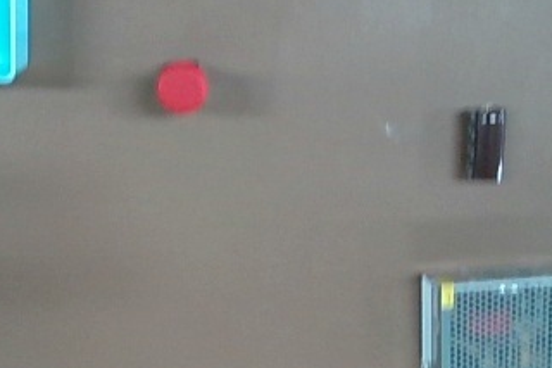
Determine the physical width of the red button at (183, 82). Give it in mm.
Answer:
38 millimetres.
